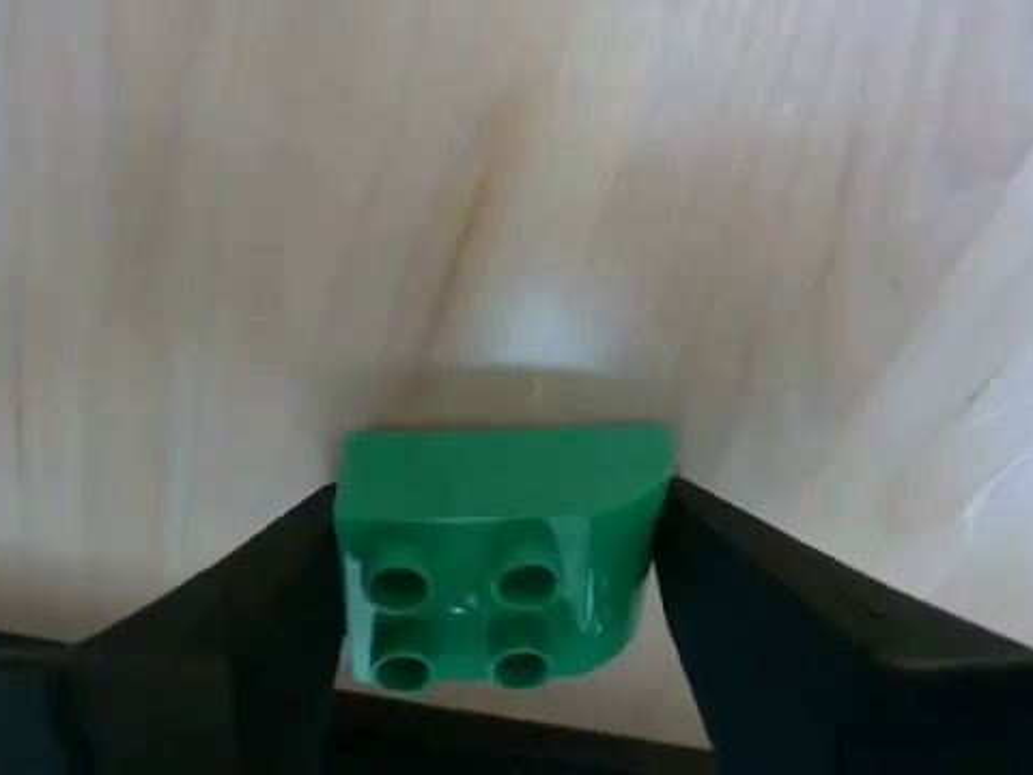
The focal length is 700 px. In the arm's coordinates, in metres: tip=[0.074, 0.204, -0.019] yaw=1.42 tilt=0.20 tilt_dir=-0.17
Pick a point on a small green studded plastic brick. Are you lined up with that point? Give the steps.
Small green studded plastic brick: pixel (496, 519)
Going straight down, the gripper lands at: (489, 510)
Gap right in the picture ≈ -0.002 m
Gap up in the picture ≈ 0.022 m
Picture right, in the arm's axes = (cos(yaw), sin(yaw)) = (cos(1.42), sin(1.42)) = (0.150, 0.989)
Picture up, in the arm's axes = (-sin(yaw), cos(yaw)) = (-0.989, 0.150)
Move = gap right * picture right + gap up * picture up = -0.002 * (0.150, 0.989) + 0.022 * (-0.989, 0.150) = (-0.022, 0.001) m
Goal = tip + move = (0.074, 0.204) + (-0.022, 0.001) = (0.052, 0.205) m
Length of the move = sqrt((-0.022)^2 + 0.001^2) = 0.022 m
Lined up (within 0.02 m)? 0.022 >= 0.02, so no
